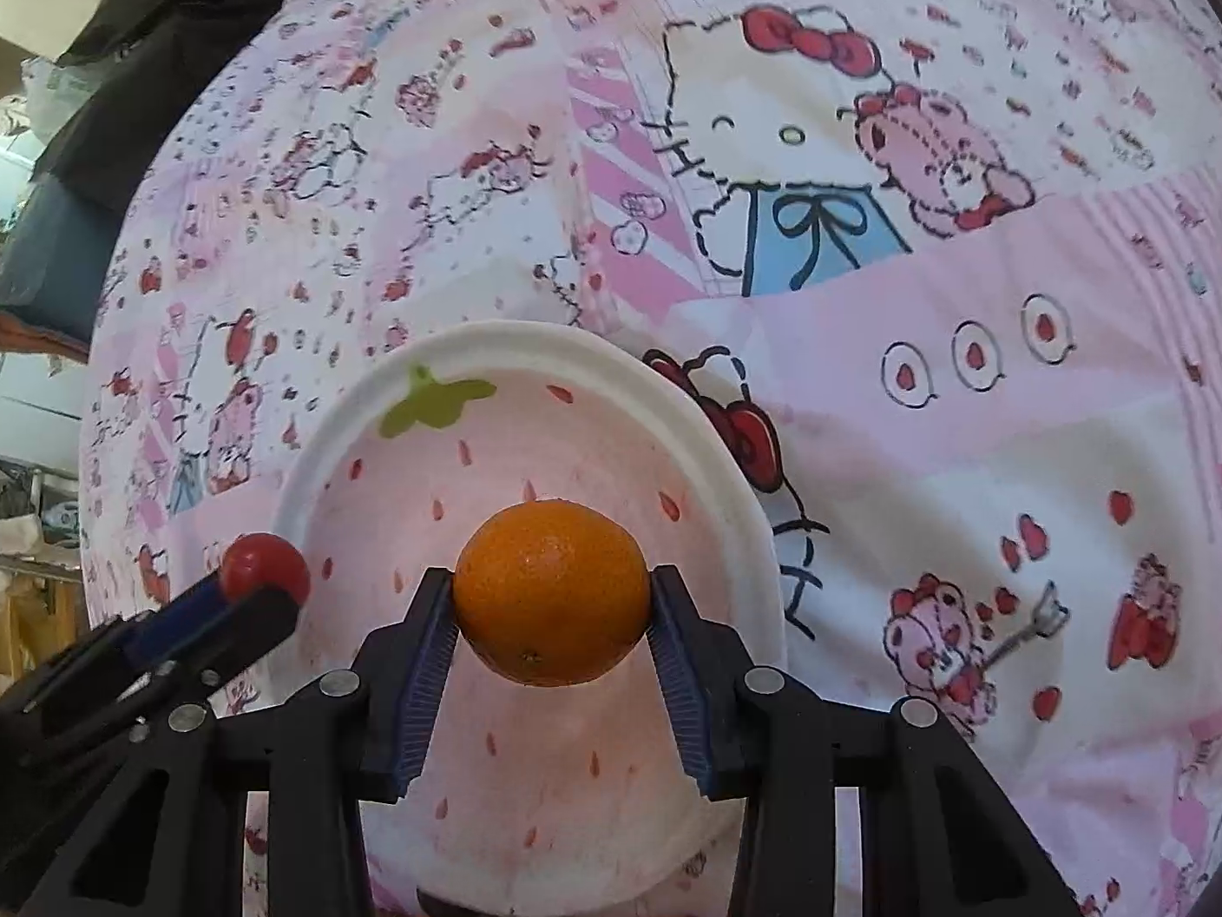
**Question:** Viewed from the camera, which direction does the orange at (x=551, y=587) move if it trades places with the cherry tomato at (x=257, y=559): right or left?
**Answer:** left

**Question:** If the cherry tomato at (x=257, y=559) slid into the orange at (x=551, y=587), which way would the orange at (x=551, y=587) get knocked from the camera's view, right or left?
**Answer:** right

